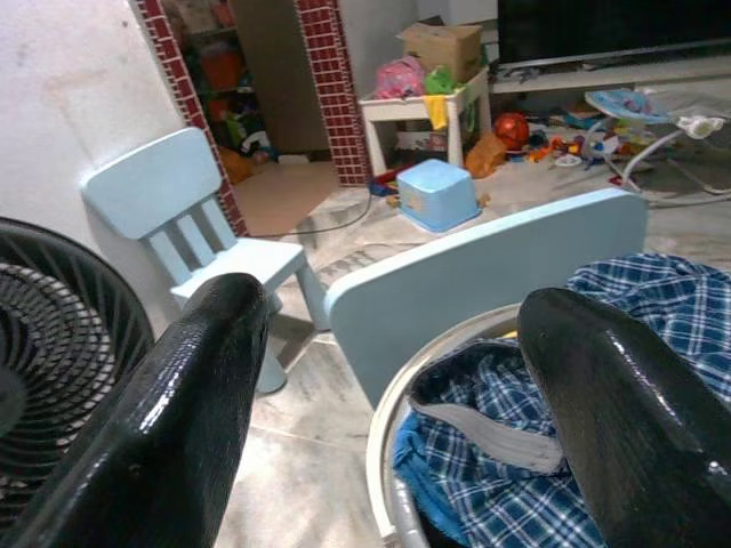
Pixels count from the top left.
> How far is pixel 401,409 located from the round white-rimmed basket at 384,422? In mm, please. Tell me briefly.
Roughly 18 mm.
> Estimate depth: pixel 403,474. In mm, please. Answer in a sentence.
It's 320 mm away.
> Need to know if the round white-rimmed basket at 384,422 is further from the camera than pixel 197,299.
yes
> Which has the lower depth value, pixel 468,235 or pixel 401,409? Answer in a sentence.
Pixel 401,409 is nearer the lens.
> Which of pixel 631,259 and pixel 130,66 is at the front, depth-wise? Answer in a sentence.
Pixel 631,259 is nearer the lens.
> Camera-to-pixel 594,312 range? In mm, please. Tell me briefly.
Close to 81 mm.
